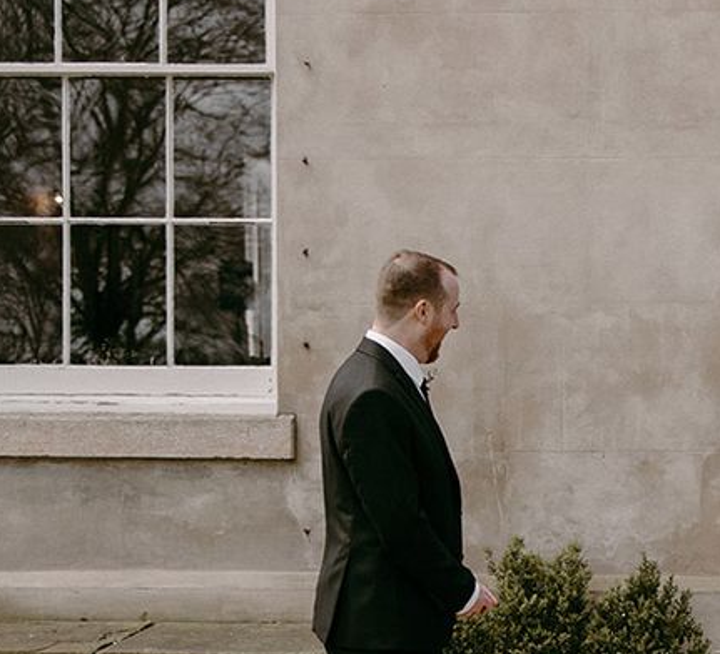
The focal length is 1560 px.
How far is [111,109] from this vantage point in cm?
752

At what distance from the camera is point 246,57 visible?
292 inches

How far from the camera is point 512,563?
6546 millimetres

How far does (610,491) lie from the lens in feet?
22.7

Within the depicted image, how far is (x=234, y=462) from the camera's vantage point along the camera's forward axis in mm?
7151

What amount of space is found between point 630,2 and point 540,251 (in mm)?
1173

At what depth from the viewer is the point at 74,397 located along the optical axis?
750 centimetres

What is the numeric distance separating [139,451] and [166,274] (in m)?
0.88

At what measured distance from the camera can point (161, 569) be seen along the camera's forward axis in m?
7.19

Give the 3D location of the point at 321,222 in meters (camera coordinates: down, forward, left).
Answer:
(-0.47, 7.12, 0.17)

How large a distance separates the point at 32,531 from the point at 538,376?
2442mm

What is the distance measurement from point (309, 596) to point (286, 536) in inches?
11.6

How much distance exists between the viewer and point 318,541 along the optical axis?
7.09m

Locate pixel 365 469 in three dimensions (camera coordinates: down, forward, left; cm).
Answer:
(40, 434, -1)

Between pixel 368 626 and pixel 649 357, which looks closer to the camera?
pixel 368 626

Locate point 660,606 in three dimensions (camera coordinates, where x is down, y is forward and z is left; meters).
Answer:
(1.17, 6.42, -1.26)

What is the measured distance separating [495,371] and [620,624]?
1.30 m

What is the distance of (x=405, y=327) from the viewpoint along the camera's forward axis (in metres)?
4.55

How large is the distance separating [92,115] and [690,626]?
3649 millimetres

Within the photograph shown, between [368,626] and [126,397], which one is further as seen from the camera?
[126,397]
